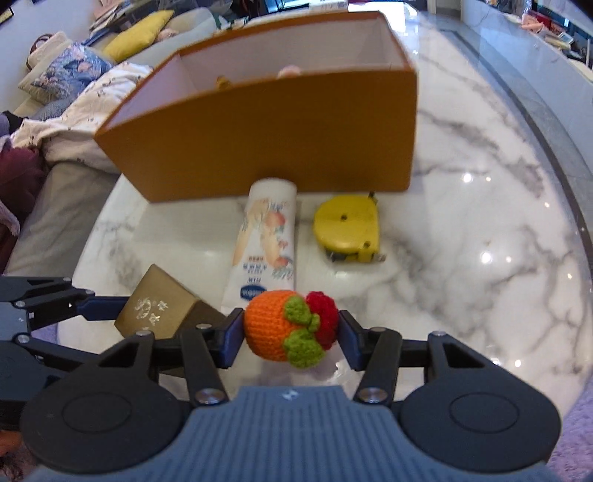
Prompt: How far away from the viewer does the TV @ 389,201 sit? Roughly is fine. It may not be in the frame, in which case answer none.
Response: none

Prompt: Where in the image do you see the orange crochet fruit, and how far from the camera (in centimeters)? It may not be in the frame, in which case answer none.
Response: 285,326, 12 cm

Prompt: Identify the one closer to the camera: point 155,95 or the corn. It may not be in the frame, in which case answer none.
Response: none

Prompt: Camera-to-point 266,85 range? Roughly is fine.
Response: 16 cm

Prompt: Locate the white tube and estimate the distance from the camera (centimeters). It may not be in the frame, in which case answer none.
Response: 267,245, 21 cm

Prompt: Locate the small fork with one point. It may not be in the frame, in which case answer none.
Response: none

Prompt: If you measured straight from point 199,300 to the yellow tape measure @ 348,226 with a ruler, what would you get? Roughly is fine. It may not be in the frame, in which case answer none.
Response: 12 cm

